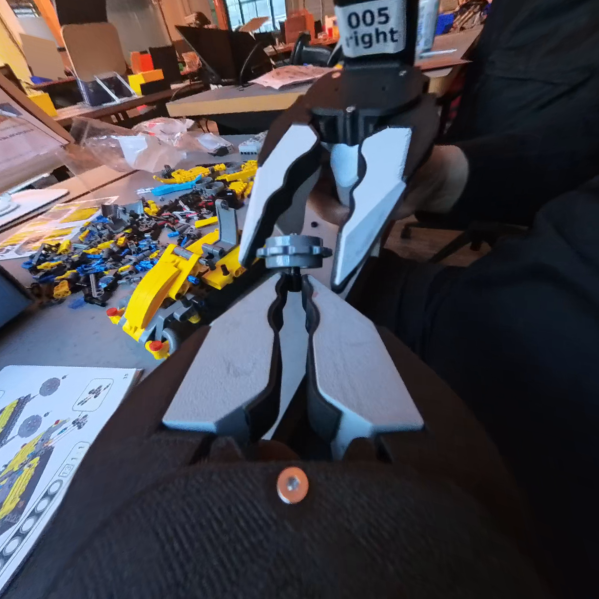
**what depth is the grey sprocket wheel @ (294, 252) at
Roughly is fine.**
The depth at the grey sprocket wheel @ (294, 252) is 124mm.

**Between pixel (38, 111) and pixel (565, 119), which is nearer the lens?**
In the depth comparison of pixel (565, 119) and pixel (38, 111), the closer one is pixel (565, 119).

**From where this photo was taken, how far away is pixel (338, 171)? Roughly is fine.**
The range from the camera to pixel (338, 171) is 193mm.

**Compute the depth of the grey table @ (66, 333) in camera coordinates. Roughly is fine.**
In camera coordinates, the grey table @ (66, 333) has a depth of 233mm.

**distance from camera to pixel (166, 139)? Roughly is fine.**
The depth at pixel (166, 139) is 591mm.

**Give me the depth of pixel (132, 143). Roughly is fine.**
The depth at pixel (132, 143) is 456mm.

**How far from the camera would you say pixel (333, 217) is? Roughly is fine.**
Pixel (333, 217) appears at a camera distance of 217mm.

